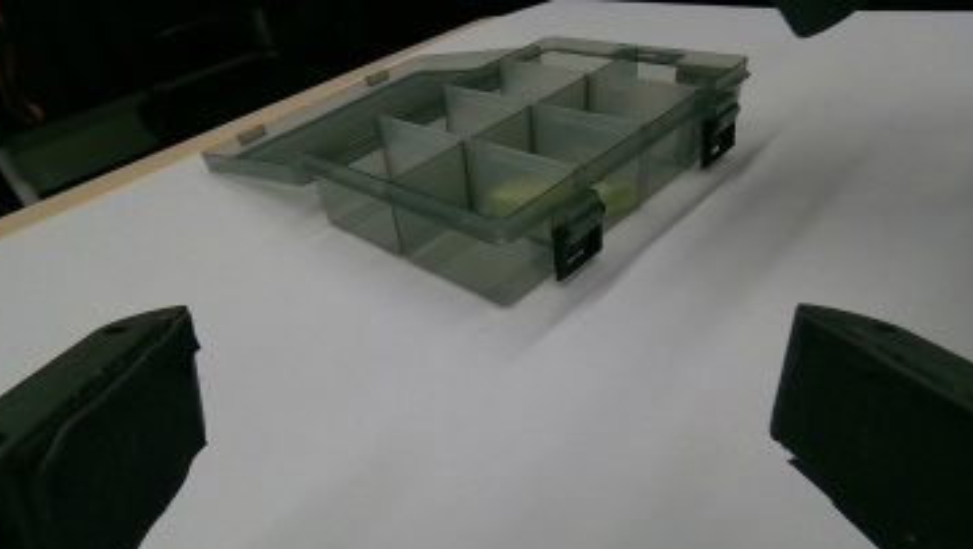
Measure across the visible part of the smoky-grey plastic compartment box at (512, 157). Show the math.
Physical size ≈ 22.0 cm
Edges: (349, 230), (739, 56)
Size in pixels = √((739 - 349)² + (230 - 56)²) = 427 px
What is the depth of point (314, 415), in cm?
20.6
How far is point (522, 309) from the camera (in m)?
0.23
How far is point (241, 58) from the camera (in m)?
1.52
